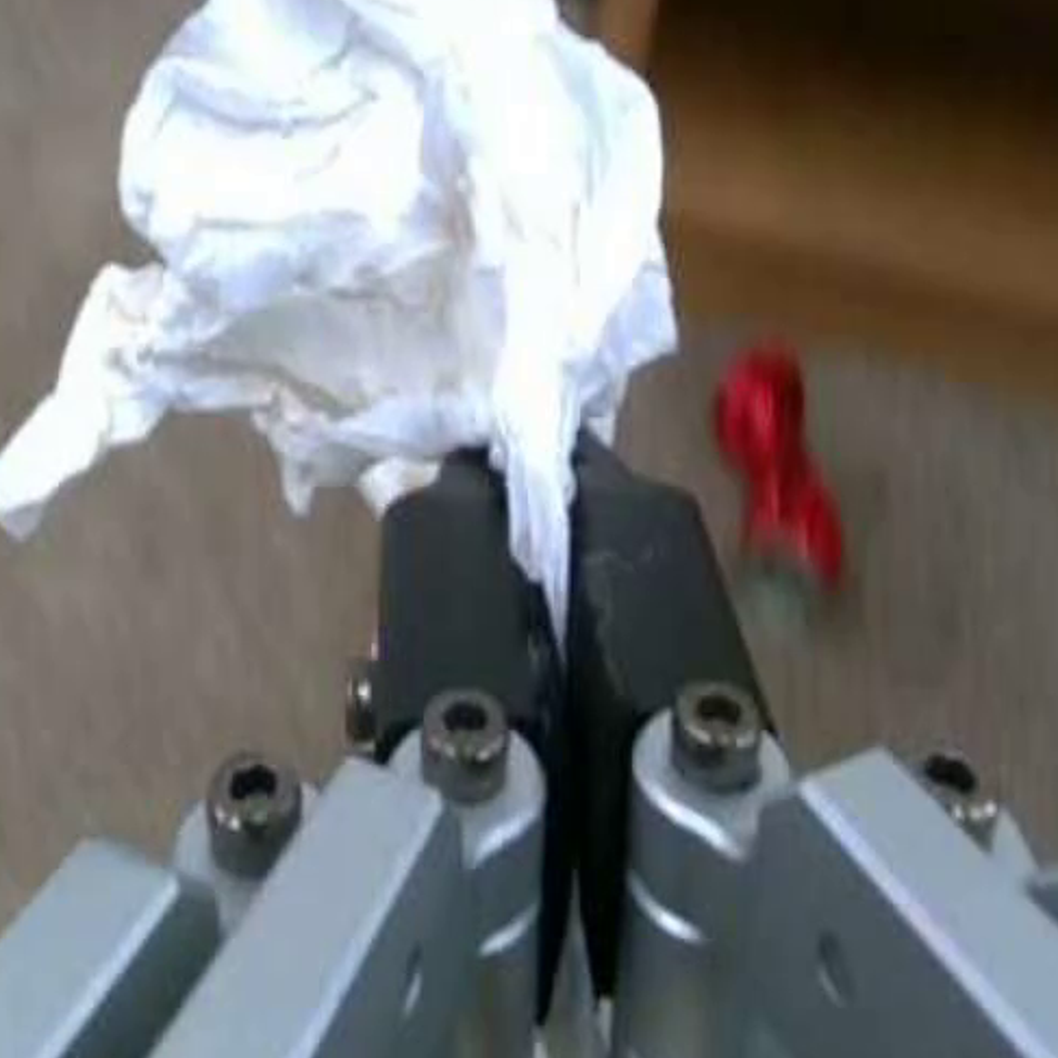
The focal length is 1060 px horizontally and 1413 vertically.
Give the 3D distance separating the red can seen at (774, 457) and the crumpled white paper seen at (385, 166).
50.2 centimetres
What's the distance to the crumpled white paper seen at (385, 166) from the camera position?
12.3 centimetres
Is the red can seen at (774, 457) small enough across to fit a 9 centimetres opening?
yep
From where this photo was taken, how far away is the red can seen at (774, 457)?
58.5 centimetres
